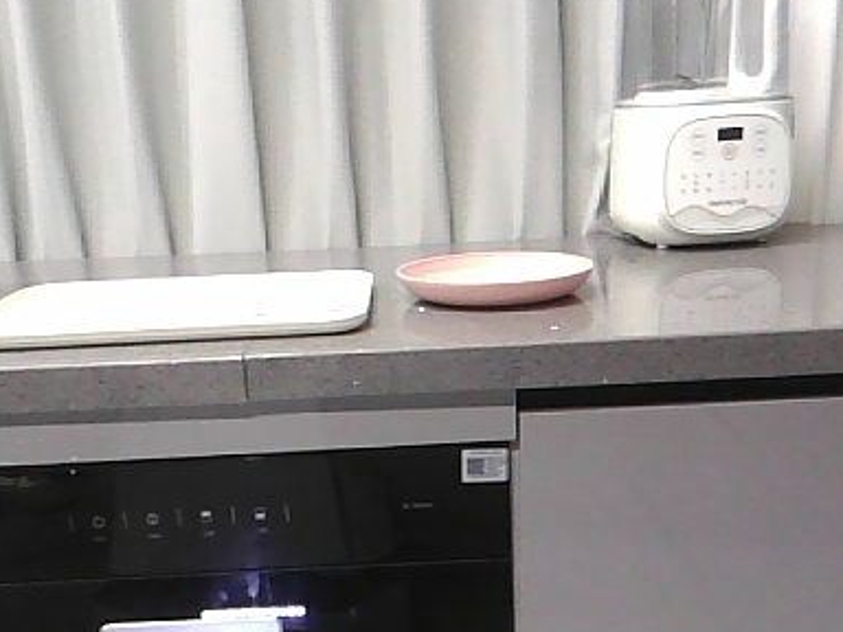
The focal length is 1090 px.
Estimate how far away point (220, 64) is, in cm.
142.0
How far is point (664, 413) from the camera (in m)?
0.932
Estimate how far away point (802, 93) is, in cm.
143.6
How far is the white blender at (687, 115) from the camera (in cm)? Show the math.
Real span ~ 20.3 cm
Opposite edges: (615, 115), (791, 115)
Apparent span = 791 - 615 = 176 px
Distance = focal length * real span / apparent span = 1090 * 20.3 / 176 = 125.7 cm
